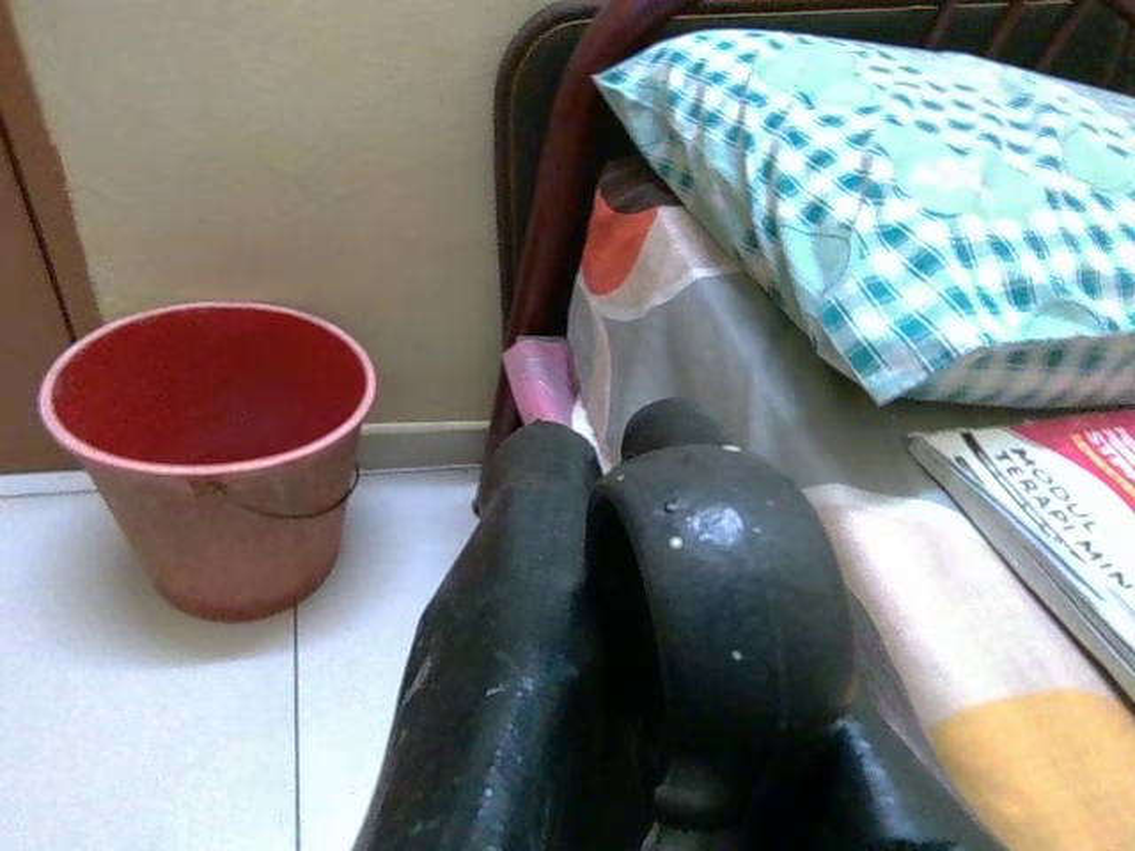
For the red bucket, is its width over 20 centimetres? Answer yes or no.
Yes
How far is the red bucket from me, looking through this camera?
85.4 centimetres
